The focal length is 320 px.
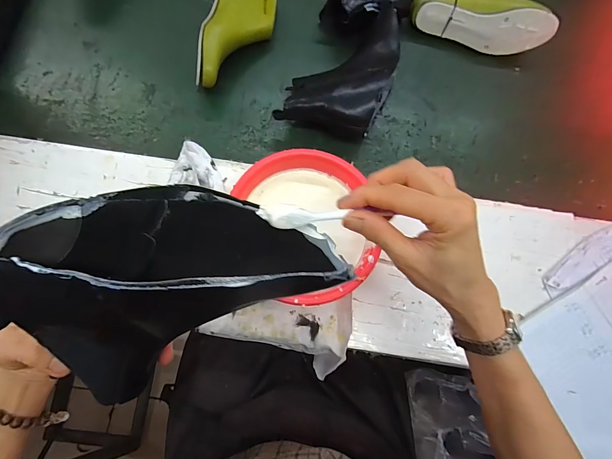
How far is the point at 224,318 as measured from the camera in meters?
0.428

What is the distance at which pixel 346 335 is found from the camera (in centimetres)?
43.1

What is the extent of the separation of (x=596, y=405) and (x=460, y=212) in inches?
16.81

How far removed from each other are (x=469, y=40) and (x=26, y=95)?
30.86 inches

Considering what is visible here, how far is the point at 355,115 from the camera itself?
48.5cm

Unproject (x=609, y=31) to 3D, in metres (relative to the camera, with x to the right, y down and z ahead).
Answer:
(0.579, -0.380, 0.671)

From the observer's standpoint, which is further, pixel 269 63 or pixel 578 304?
pixel 269 63

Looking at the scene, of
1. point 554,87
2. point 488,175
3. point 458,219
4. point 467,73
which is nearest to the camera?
point 458,219

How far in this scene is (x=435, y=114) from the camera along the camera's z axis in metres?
0.580

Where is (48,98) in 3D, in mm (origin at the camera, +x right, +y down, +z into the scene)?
(-441, -223, 527)

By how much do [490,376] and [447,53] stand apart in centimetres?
59.0

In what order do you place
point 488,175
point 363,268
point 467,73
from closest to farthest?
1. point 363,268
2. point 488,175
3. point 467,73

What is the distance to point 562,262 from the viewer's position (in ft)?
1.625

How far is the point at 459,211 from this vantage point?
0.242 meters

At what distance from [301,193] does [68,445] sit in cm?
121.3

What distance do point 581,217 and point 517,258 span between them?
133mm

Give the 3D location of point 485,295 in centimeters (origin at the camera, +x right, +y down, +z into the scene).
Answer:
(14.1, 5.3, 26.7)

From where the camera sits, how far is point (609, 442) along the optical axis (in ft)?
1.477

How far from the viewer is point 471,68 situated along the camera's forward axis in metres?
0.623

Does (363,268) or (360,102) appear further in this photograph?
(360,102)

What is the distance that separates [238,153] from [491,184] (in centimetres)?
42.0

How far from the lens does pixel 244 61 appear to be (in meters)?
0.578

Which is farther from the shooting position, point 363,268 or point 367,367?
point 367,367
